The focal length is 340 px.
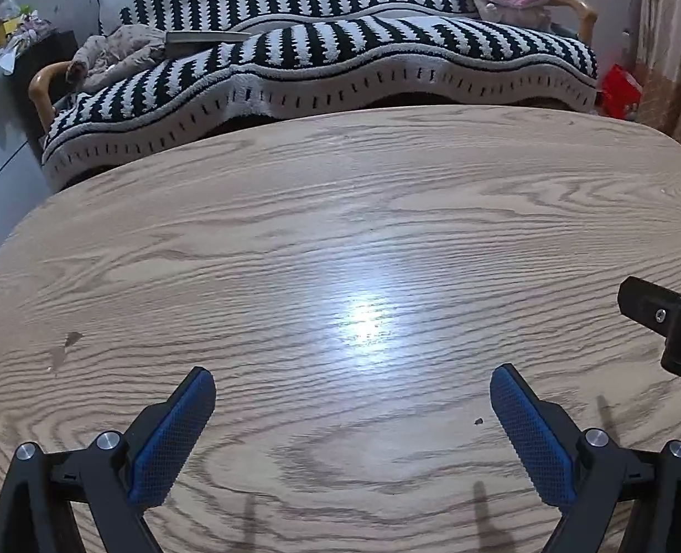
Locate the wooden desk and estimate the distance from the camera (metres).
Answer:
(348,224), 0.246 metres

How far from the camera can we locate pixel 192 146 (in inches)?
14.66

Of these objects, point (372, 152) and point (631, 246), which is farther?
point (372, 152)

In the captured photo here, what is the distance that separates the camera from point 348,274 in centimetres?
21.6

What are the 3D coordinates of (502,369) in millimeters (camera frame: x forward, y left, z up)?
(102, -54, -31)

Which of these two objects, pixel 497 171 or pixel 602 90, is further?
pixel 602 90

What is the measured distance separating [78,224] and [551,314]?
0.454 meters

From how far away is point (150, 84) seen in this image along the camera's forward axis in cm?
61.4

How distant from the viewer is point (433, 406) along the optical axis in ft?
0.510

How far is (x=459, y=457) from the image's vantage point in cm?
13.6

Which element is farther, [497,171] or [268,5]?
[268,5]

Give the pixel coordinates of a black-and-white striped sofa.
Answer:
(326,53)

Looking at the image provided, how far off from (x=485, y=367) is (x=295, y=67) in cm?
69.9

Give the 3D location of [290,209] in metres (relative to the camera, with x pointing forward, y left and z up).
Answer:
(0.266, 0.040, 0.053)

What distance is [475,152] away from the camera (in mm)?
304

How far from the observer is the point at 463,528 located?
11.3 centimetres

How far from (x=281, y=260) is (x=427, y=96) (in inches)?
26.40

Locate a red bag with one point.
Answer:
[619,89]

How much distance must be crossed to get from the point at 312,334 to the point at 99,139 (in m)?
0.802

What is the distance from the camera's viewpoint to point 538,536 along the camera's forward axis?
102 millimetres
